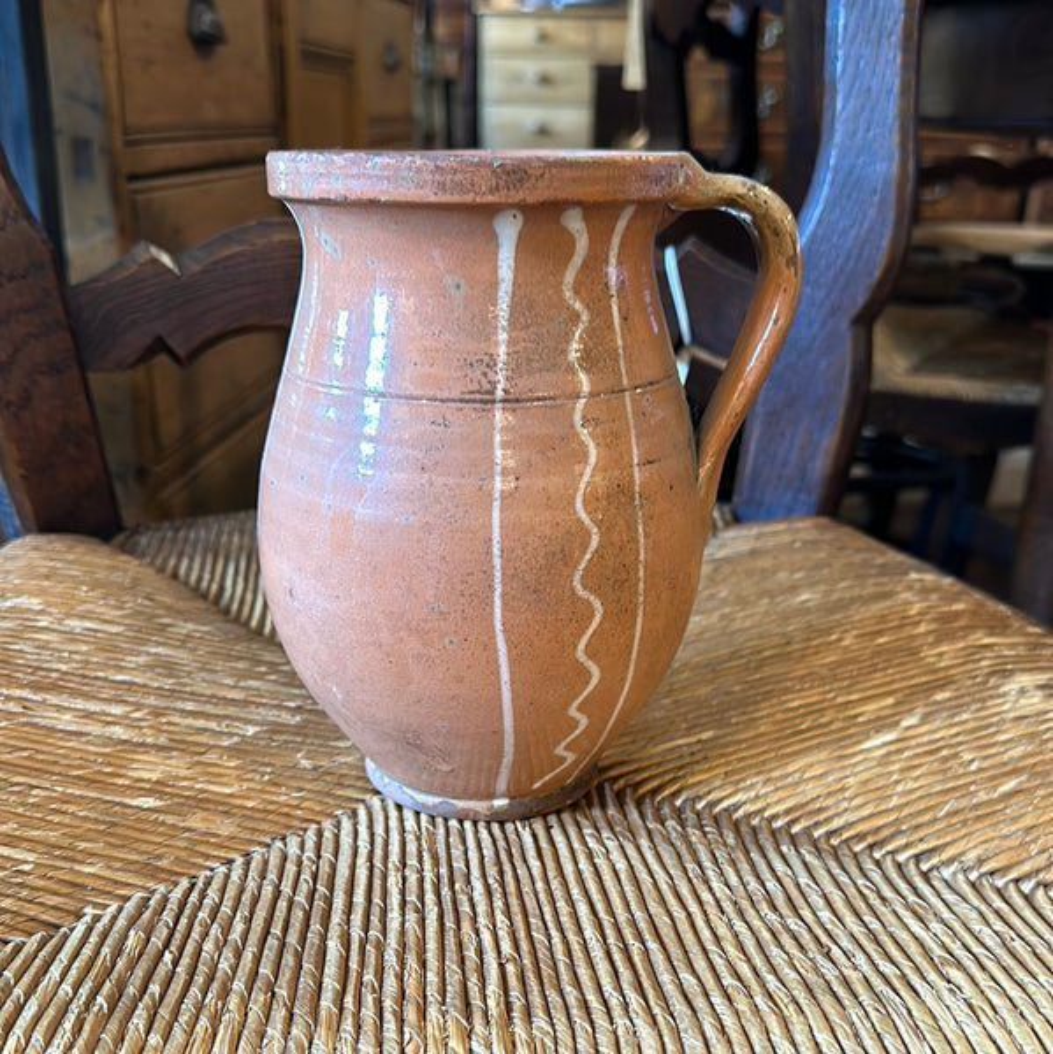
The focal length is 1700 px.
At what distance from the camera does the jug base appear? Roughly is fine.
628 mm
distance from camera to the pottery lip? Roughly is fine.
524 mm
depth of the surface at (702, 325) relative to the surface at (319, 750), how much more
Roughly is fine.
205 mm
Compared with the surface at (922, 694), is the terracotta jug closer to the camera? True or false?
true
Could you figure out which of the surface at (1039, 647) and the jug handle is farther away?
the surface at (1039, 647)
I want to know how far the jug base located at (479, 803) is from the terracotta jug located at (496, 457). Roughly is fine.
146 mm
